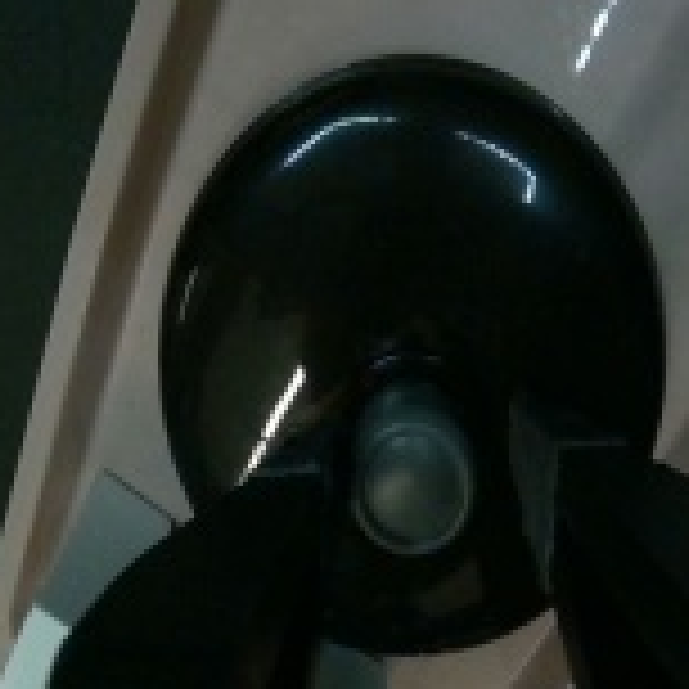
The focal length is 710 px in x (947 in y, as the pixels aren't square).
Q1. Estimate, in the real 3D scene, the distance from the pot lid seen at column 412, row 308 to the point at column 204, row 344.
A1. 1.7 in

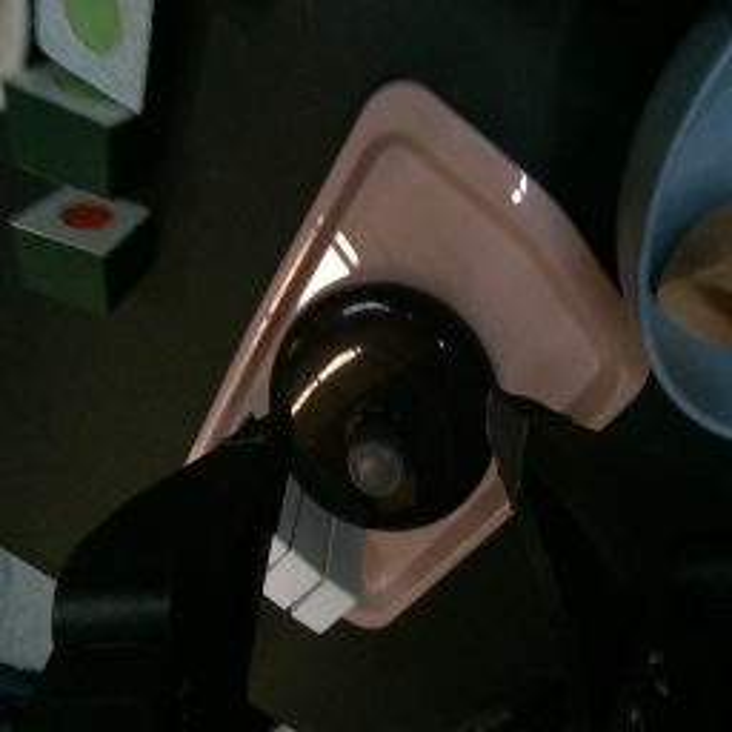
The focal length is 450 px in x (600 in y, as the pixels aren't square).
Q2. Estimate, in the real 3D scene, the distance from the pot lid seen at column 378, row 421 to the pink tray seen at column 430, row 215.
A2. 2.8 in

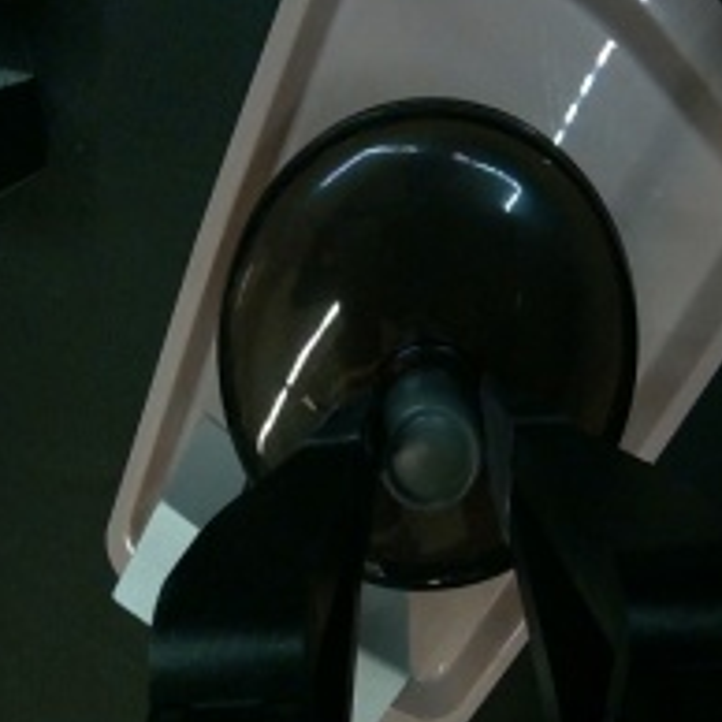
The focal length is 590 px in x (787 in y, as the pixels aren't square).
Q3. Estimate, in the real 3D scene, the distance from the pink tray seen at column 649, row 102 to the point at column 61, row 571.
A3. 9.6 in

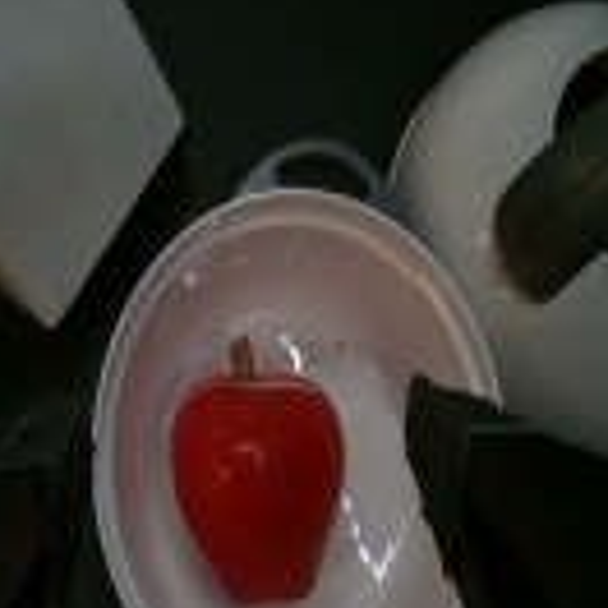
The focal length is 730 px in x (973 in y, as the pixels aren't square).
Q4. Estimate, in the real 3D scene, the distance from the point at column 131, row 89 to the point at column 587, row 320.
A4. 8.0 in

